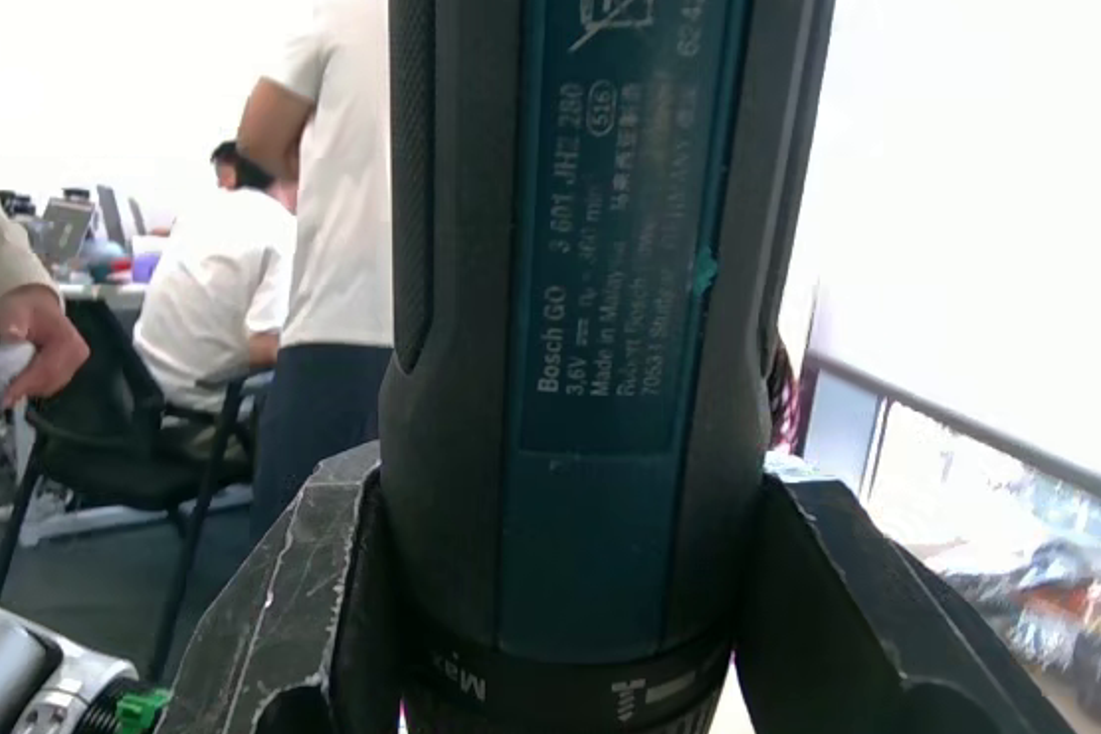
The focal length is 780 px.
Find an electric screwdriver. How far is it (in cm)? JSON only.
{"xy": [597, 183], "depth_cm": 5.8}
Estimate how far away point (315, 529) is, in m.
0.07
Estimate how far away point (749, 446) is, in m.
0.07
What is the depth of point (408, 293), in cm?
6.5
